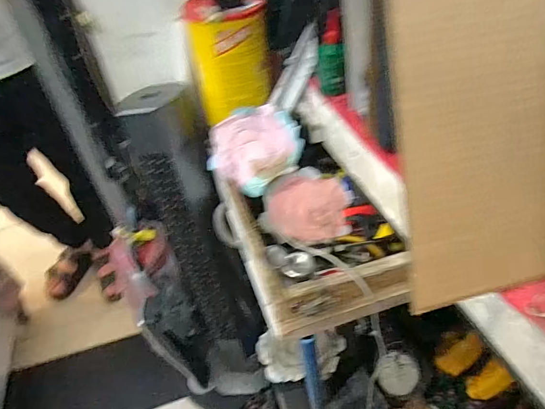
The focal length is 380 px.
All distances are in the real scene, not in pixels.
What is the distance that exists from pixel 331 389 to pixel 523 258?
655 mm

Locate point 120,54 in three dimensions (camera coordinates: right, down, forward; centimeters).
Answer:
(-26.0, -25.8, 66.4)

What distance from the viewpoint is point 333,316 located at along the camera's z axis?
0.500 meters

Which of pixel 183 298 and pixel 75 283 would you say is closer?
pixel 183 298

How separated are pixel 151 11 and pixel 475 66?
1.746 feet

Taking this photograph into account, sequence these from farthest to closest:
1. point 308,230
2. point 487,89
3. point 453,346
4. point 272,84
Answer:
1. point 453,346
2. point 272,84
3. point 308,230
4. point 487,89

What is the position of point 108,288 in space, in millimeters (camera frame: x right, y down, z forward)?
(-551, 282, 1288)

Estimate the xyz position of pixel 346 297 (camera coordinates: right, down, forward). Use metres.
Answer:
(0.098, 0.124, 0.502)

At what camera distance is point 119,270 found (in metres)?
0.958

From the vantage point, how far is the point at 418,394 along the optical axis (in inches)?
32.31

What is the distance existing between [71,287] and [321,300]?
3.741 ft

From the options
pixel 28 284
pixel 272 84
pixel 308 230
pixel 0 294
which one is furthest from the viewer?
pixel 28 284

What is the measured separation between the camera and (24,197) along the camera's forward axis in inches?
46.25

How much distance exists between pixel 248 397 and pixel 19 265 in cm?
88.0

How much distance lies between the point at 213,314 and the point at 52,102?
0.562m

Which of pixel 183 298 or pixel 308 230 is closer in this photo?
pixel 308 230

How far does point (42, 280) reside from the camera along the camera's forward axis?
4.281ft

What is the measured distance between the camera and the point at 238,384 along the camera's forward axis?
99.6 cm

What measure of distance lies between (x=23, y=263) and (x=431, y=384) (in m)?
1.276

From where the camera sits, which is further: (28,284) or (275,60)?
(28,284)

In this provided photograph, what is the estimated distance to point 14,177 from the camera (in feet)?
3.676

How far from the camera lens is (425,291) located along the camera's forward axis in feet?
1.065

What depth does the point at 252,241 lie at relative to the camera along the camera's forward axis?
0.617 m
